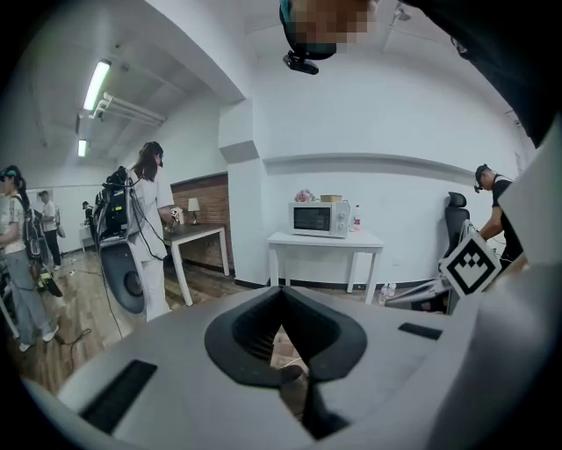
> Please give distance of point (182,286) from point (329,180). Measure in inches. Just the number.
73.2
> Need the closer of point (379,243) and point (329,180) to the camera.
point (379,243)
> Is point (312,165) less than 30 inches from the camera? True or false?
false
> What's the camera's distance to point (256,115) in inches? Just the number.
45.1
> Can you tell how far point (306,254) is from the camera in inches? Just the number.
58.2
